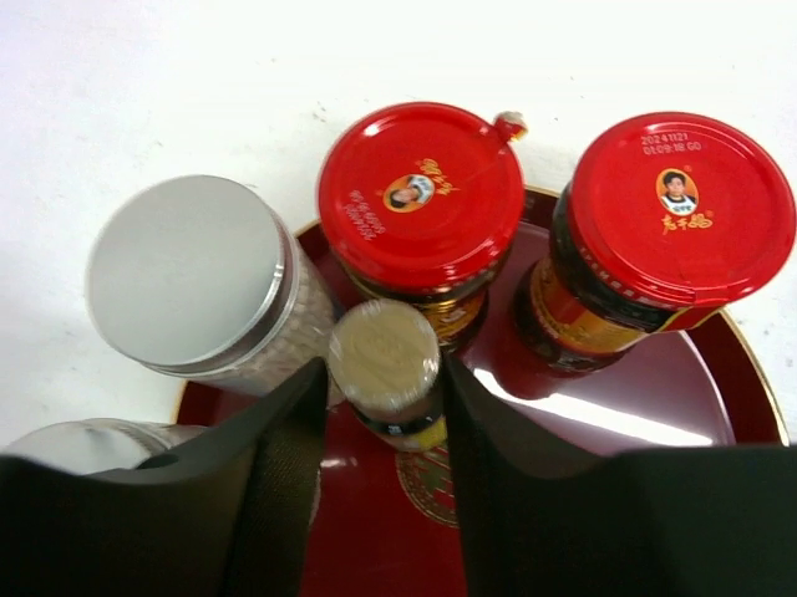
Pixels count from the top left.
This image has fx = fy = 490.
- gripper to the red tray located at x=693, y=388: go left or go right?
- Right!
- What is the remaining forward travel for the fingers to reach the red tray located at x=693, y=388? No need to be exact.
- Still 5 centimeters.
